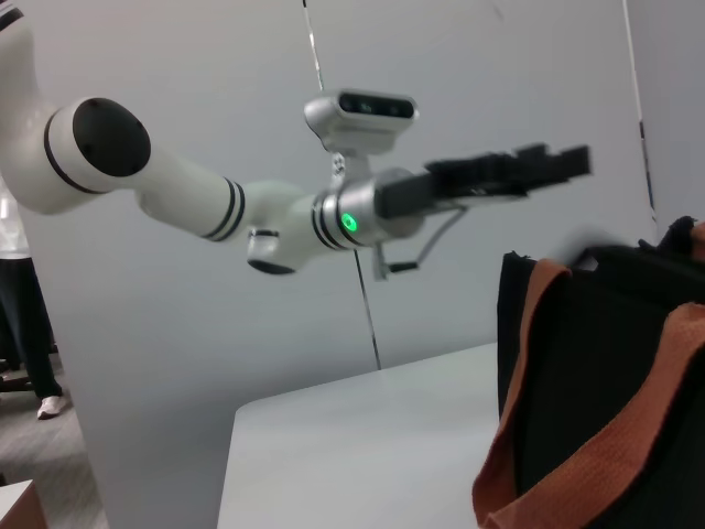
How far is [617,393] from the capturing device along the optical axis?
0.299m

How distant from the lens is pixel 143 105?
2.739ft

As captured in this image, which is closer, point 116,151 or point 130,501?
point 116,151

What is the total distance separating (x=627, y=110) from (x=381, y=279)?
1.313 feet

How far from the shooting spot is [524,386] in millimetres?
358

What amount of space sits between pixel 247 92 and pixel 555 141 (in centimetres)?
41.2

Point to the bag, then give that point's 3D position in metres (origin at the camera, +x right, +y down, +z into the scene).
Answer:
[596,365], at (0.109, 0.046, 0.311)

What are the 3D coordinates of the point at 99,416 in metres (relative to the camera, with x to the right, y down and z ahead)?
(-0.342, 0.197, 0.883)

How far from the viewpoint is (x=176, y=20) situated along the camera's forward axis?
2.706 ft

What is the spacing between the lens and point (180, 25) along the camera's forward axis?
32.52 inches

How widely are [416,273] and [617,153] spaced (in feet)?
1.040

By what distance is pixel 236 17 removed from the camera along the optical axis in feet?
2.729

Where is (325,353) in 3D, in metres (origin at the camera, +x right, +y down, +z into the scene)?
(-0.047, 0.118, 0.907)

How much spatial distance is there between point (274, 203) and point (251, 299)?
34.2 centimetres

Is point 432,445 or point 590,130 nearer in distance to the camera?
point 432,445

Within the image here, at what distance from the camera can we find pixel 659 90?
0.874m

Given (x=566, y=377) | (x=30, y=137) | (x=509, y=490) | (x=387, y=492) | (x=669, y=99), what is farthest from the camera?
(x=669, y=99)

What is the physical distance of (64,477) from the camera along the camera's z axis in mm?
2342
